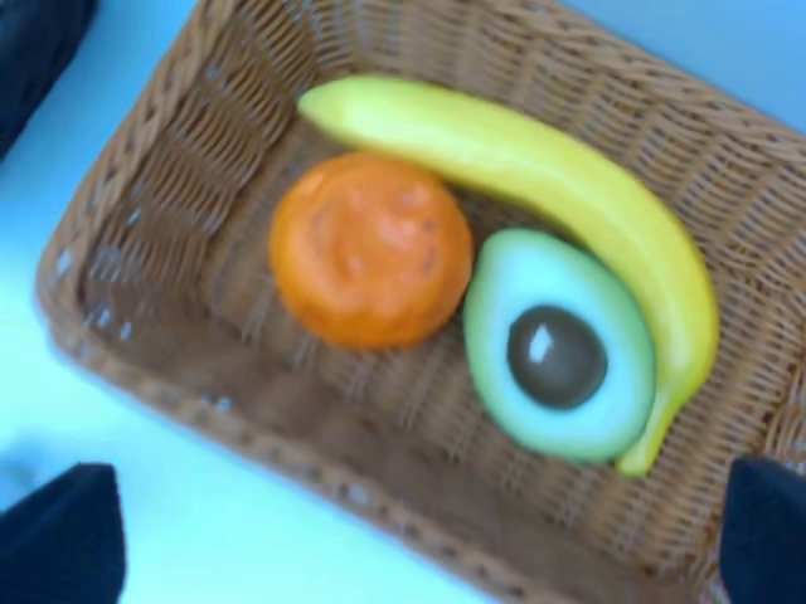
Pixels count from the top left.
are your jaws right of the banana? True or false? false
Horizontal centring check: should the orange-tan basket at pixel x=153, y=200 move left or right, with the camera held still? right
